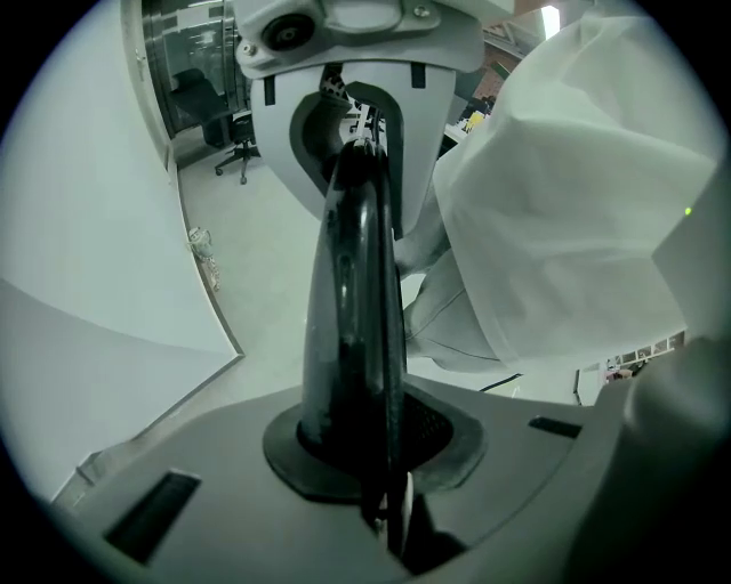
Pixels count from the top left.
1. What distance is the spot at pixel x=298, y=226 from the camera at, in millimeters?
1172 millimeters.
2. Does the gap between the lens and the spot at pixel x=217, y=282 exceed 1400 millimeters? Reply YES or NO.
NO.
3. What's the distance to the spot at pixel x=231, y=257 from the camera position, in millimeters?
948 millimeters.
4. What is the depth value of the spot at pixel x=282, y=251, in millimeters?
1065 millimeters.
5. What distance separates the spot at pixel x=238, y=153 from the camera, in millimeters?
1212 millimeters.
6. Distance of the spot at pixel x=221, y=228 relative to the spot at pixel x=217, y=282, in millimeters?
447 millimeters.
